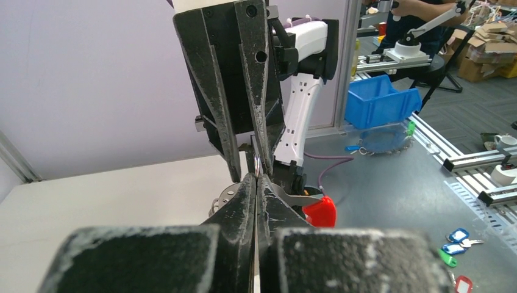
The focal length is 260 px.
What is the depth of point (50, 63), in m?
0.659
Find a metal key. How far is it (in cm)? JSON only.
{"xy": [467, 242], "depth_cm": 53.9}
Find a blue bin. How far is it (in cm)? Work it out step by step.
Location: (379, 106)
Edge pixels: (345, 108), (418, 91)
Size in the image = √((418 - 345)² + (108 - 91)²) = 75 px
Actual size ≈ 23.4 cm
Depth = focal length × actual size / size in the image = 260 × 23.4 / 75 = 81.1 cm
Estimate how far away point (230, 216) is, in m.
0.087
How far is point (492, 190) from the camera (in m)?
0.611
